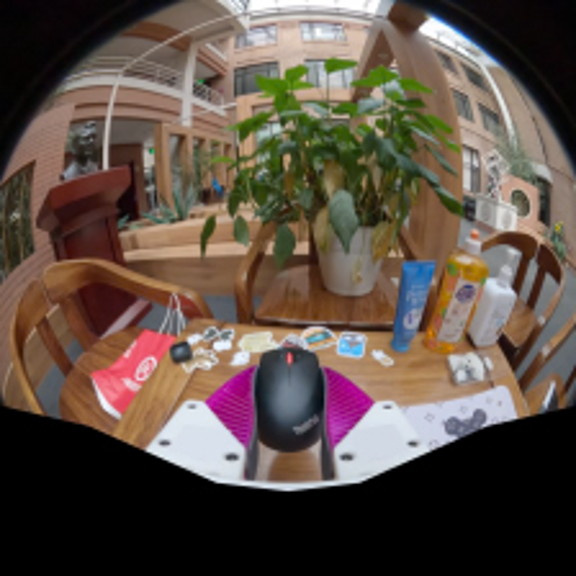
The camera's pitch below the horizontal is 28°.
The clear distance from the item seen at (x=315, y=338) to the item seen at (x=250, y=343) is 50 millimetres.
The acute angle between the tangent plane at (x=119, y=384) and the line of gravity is 64°.
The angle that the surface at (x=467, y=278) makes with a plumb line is 1°.
